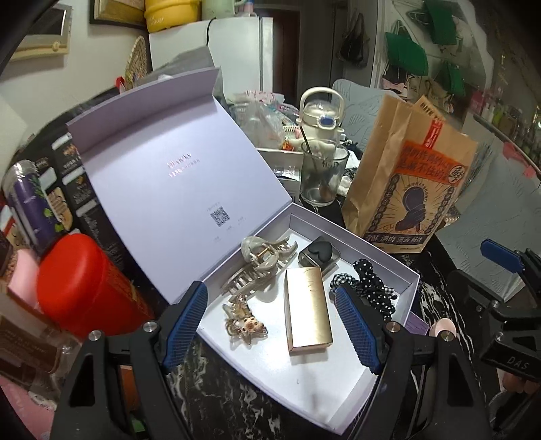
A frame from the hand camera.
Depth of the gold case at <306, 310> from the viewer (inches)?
8.6 inches
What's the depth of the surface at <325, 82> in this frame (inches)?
94.5 inches
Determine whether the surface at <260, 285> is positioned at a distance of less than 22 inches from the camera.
yes
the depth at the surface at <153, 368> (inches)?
1.9 inches
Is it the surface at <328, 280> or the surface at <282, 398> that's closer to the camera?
the surface at <282, 398>
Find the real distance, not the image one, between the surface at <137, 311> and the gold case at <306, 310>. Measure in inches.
7.7 inches
